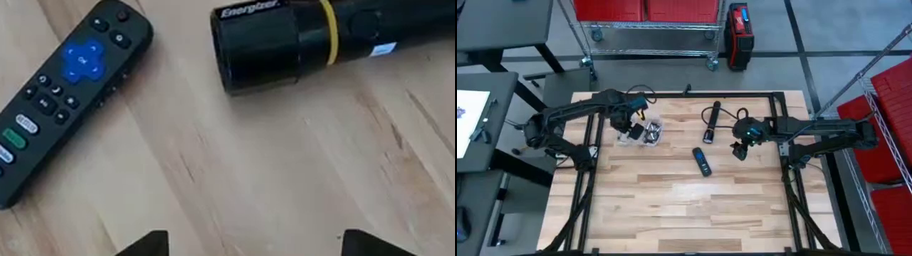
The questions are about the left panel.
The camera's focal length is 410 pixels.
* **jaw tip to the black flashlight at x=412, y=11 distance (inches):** 6.8
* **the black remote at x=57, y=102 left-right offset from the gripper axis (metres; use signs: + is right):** -0.104
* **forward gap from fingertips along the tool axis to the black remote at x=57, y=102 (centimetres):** 13.1
